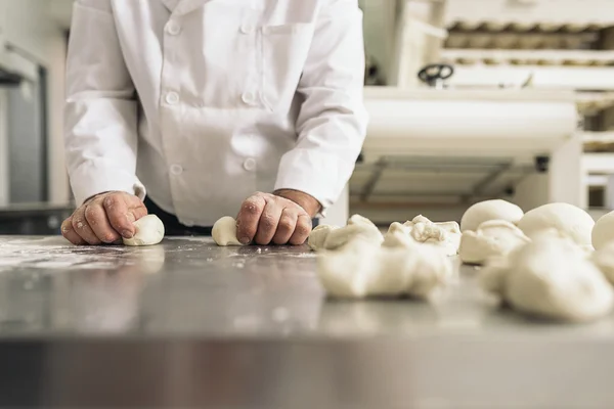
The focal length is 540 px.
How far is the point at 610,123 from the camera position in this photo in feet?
7.52

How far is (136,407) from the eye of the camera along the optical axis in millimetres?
229

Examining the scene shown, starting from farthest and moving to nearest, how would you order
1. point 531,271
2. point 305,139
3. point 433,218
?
point 433,218, point 305,139, point 531,271

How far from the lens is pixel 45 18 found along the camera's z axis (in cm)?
351

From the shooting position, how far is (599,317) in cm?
27

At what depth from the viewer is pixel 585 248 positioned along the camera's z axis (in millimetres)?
496

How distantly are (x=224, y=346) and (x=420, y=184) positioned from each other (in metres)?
1.57

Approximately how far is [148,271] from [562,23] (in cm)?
227

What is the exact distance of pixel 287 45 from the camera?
0.96 meters

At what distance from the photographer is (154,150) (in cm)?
105

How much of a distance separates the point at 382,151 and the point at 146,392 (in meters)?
1.40

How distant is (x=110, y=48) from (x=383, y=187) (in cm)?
100

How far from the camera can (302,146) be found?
92 centimetres

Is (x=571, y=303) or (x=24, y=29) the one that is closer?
(x=571, y=303)

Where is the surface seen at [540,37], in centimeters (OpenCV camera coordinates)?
(101, -72, 232)

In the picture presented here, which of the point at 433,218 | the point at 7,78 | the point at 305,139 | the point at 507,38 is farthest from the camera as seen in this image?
the point at 7,78

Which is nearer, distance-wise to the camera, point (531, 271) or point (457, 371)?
point (457, 371)

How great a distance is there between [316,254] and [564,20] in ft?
6.85

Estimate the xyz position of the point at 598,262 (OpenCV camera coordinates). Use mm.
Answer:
(190, 38, 351)

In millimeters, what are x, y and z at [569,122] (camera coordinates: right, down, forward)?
(758, -238, 1551)

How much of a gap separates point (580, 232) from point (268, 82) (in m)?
0.60

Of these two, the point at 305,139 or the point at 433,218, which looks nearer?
the point at 305,139

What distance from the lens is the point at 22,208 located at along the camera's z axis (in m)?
2.39
